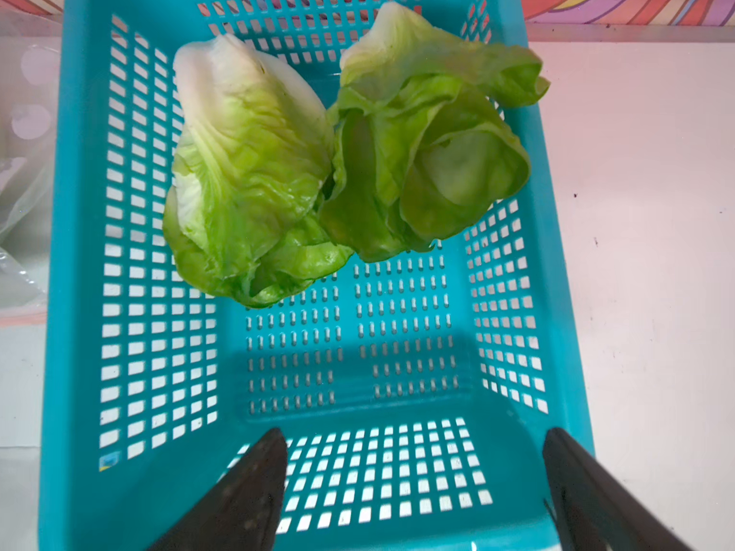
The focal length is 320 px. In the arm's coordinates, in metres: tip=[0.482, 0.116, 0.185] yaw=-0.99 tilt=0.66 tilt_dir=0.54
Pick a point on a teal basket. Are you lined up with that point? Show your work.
Teal basket: pixel (69, 324)
Spot straight below the gripper: (409, 372)
Error right in the image: about -0.176 m
Error up in the image: about 0.033 m
Image right, in the arm's axes = (cos(yaw), sin(yaw)) = (cos(-0.99), sin(-0.99)) = (0.549, -0.836)
Image up, in the arm's axes = (-sin(yaw), cos(yaw)) = (0.836, 0.549)
Move = error right * image right + error up * image up = -0.176 * (0.549, -0.836) + 0.033 * (0.836, 0.549) = (-0.069, 0.165) m
New position = tip + move = (0.482, 0.116) + (-0.069, 0.165) = (0.413, 0.281) m
Length of the move = sqrt((-0.069)^2 + 0.165^2) = 0.179 m
Lined up (within 0.02 m)? 0.179 >= 0.02, so no
